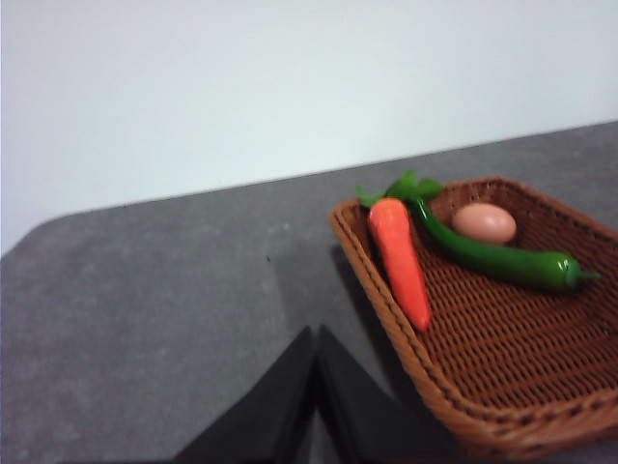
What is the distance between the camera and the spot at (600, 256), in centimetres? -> 33.5 centimetres from the camera.
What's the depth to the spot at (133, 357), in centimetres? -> I'd estimate 37.3 centimetres.
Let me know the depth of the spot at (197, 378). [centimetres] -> Maybe 34.0 centimetres.
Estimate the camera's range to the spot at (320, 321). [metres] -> Roughly 0.384 metres from the viewpoint.
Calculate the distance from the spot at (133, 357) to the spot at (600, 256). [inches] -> About 15.1 inches, straight-line.
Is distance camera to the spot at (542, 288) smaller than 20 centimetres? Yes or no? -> no
